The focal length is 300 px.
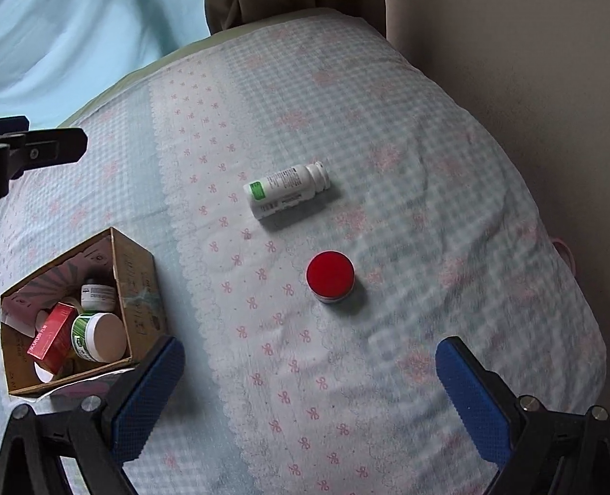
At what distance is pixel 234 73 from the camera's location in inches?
20.22

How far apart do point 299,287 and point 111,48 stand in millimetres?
953

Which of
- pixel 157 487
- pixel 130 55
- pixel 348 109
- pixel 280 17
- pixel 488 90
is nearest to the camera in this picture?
pixel 157 487

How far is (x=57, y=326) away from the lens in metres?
0.303

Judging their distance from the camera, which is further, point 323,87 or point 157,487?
point 323,87

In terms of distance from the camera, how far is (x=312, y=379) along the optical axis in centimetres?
31.4

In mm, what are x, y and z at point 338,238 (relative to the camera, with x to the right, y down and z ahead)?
(42, -11, 373)

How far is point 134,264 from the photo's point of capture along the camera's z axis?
331 millimetres

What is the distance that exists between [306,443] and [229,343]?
0.498 feet

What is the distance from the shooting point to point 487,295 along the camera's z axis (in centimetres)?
31.4

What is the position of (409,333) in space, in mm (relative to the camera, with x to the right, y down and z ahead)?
(120, 98, 313)

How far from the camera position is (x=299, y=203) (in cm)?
39.5

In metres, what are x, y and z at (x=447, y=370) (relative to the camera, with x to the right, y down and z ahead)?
(0.055, 0.047, 0.097)

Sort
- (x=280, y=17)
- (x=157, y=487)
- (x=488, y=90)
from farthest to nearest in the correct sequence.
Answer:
(x=280, y=17), (x=488, y=90), (x=157, y=487)

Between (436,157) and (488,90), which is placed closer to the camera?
(436,157)

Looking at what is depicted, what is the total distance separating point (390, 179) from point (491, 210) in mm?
152

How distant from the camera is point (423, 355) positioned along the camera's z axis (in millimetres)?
301

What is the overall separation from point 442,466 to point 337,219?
33.9 centimetres

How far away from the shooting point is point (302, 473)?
269mm

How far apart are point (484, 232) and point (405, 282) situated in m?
0.134

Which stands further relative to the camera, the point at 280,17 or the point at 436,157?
the point at 280,17

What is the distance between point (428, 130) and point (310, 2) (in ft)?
1.912

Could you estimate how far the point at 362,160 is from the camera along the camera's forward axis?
0.405 m
